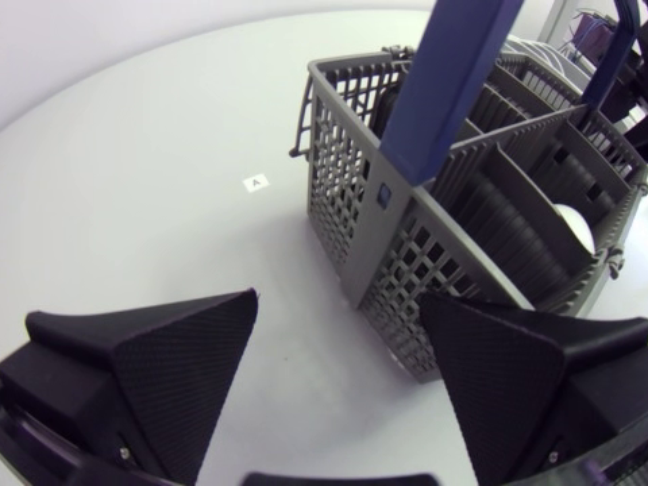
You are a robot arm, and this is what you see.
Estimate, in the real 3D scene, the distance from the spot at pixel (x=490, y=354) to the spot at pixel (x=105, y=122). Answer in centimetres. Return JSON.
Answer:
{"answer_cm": 39.4}
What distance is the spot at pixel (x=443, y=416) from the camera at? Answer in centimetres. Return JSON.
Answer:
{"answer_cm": 15.4}
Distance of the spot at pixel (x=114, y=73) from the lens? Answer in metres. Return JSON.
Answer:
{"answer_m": 0.328}
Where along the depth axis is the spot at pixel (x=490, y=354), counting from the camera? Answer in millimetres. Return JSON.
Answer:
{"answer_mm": 61}
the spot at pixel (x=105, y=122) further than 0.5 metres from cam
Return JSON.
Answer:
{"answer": false}
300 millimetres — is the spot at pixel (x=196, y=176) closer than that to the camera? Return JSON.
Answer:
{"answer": true}
